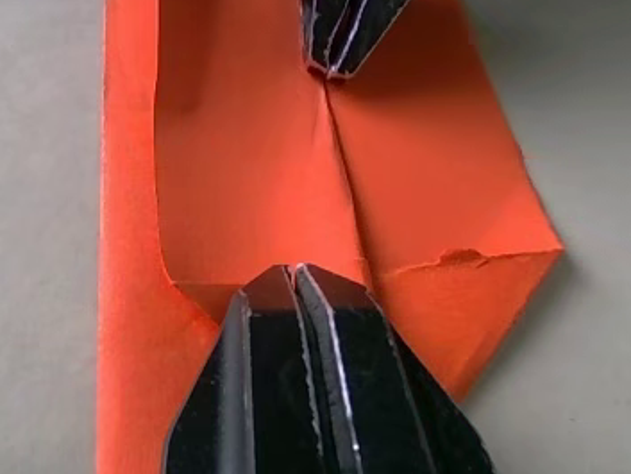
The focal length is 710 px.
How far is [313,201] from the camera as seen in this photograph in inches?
4.53

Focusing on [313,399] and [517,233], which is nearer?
[313,399]

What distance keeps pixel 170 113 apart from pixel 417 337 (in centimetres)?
5.7

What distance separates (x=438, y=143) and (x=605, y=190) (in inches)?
1.15

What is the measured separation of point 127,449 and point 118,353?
0.046ft

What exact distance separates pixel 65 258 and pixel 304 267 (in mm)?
38

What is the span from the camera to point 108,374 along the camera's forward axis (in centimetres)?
9.7

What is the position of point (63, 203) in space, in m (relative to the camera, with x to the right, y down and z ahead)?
(-0.041, -0.006, 0.111)

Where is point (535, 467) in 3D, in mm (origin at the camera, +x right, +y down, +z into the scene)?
(30, 31, 98)

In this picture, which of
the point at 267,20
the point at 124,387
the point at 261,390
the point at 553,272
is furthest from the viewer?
the point at 267,20

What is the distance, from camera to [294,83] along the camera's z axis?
0.429 ft

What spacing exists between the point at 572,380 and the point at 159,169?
0.235 ft

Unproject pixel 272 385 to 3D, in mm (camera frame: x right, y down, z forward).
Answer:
(-4, 14, 66)

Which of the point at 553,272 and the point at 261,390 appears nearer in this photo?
the point at 261,390

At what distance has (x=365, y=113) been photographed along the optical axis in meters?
0.129

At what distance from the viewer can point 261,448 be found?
60 mm

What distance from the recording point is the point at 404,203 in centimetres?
11.9

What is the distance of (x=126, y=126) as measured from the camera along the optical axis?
12.0 centimetres

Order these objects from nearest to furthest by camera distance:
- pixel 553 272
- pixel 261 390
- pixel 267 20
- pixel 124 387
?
pixel 261 390
pixel 124 387
pixel 553 272
pixel 267 20

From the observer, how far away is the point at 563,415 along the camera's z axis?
10.3cm

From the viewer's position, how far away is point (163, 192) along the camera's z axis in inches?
4.45
